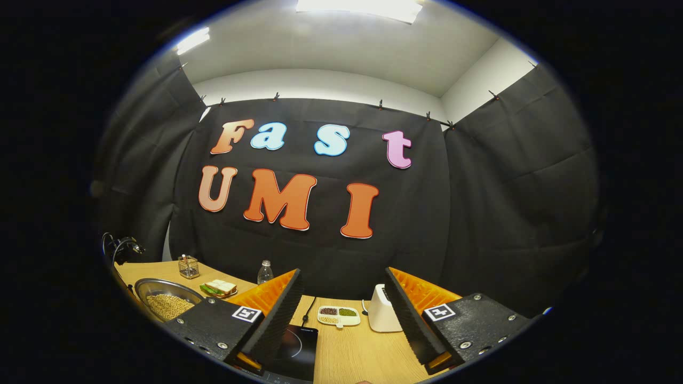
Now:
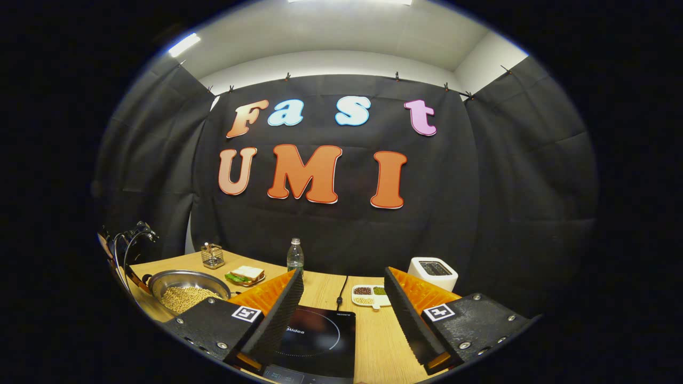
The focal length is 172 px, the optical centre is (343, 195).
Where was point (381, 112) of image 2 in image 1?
[359, 143]
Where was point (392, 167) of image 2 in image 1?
[363, 199]
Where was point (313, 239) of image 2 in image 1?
[283, 262]
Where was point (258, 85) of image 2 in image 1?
[247, 102]
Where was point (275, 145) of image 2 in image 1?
[255, 169]
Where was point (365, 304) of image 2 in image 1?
[330, 323]
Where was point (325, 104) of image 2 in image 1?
[307, 131]
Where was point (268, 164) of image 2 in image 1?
[246, 186]
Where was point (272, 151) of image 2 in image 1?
[251, 174]
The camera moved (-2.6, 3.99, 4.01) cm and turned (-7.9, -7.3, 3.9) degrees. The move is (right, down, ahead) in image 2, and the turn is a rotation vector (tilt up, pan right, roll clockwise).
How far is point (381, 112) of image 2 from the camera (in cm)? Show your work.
Same point in image 1: (359, 143)
Lens distortion: too large to triangulate
Depth ≈ 72.6 cm
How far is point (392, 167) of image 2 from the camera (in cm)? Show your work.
Same point in image 1: (363, 199)
Lens distortion: small
Corrected for the turn = (363, 199) rotated by (7.9, 7.3, -3.9) degrees = (385, 173)
Shift in x = 385 - 392 = -7 px, too small to triangulate
Depth ≈ 71.9 cm
